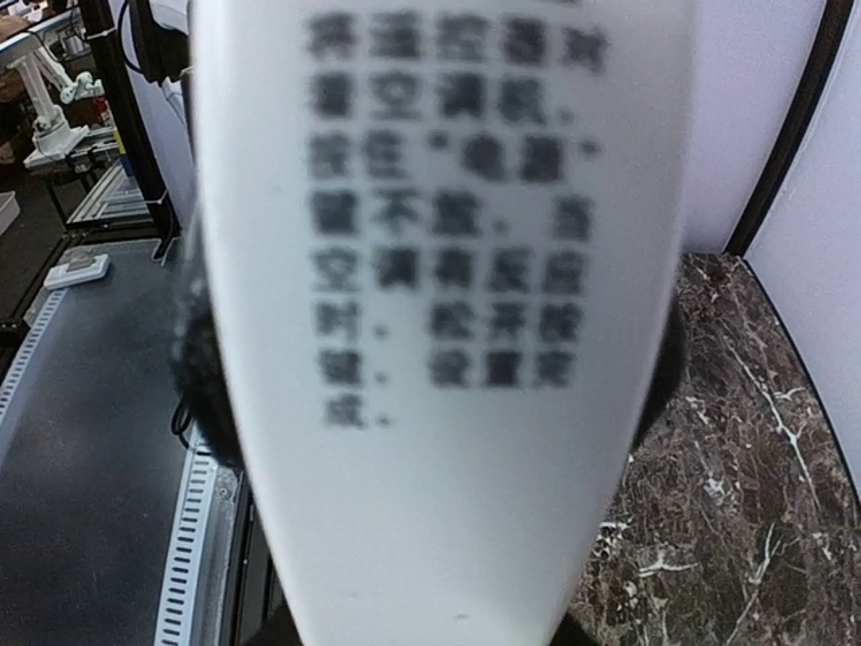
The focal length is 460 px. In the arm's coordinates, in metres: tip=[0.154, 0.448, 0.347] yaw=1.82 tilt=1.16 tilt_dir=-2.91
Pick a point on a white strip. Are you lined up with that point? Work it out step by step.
White strip: pixel (175, 619)
Going straight down, the gripper lands at: (419, 557)
Offset right in the image ~ -0.044 m
Offset up in the image ~ -0.021 m
Image right, in the arm's axes = (cos(yaw), sin(yaw)) = (cos(1.82), sin(1.82)) = (-0.247, 0.969)
Image up, in the arm's axes = (-sin(yaw), cos(yaw)) = (-0.969, -0.247)
Move = offset right * image right + offset up * image up = -0.044 * (-0.247, 0.969) + (-0.021) * (-0.969, -0.247) = (0.031, -0.037) m
Target = tip + move = (0.154, 0.448) + (0.031, -0.037) = (0.185, 0.411) m
Length of the move = sqrt(0.031**2 + (-0.037)**2) = 0.048 m
Lined up (within 0.02 m)? 0.048 >= 0.02, so no
